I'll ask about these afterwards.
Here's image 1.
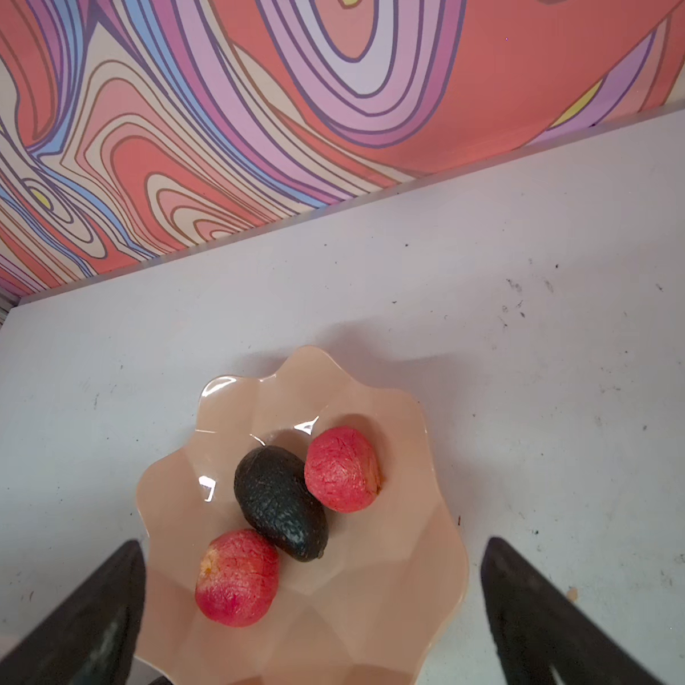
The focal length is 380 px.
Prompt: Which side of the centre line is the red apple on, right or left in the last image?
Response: left

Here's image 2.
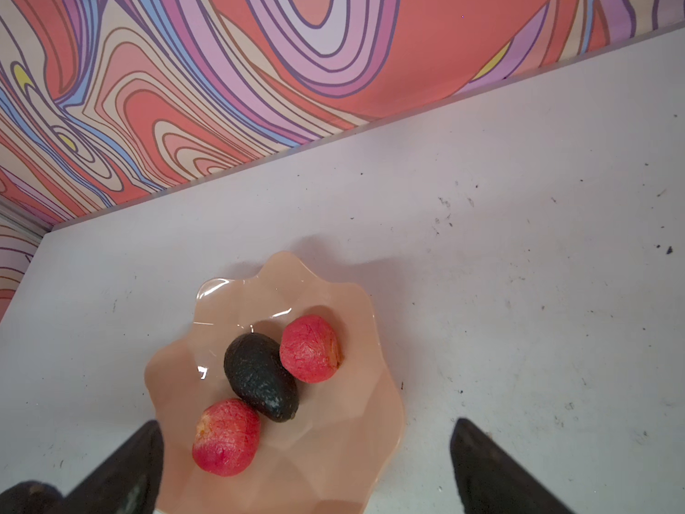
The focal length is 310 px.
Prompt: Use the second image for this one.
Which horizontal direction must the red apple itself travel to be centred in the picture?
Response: right

